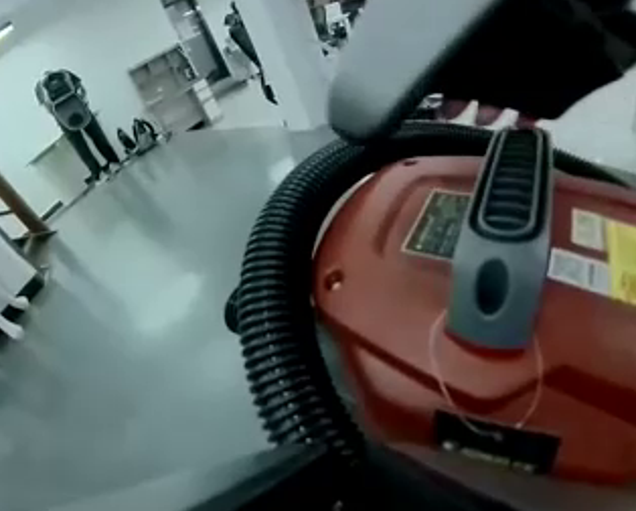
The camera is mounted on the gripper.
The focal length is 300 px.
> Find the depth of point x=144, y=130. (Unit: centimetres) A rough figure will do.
362 centimetres.
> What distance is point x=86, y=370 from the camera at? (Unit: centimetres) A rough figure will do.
96 centimetres.
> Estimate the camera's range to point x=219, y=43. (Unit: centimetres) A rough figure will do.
644 centimetres.
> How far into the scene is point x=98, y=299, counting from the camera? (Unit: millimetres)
1295 millimetres.
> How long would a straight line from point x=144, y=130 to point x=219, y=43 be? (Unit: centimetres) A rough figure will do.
438 centimetres.
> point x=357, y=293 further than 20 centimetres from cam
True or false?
False.
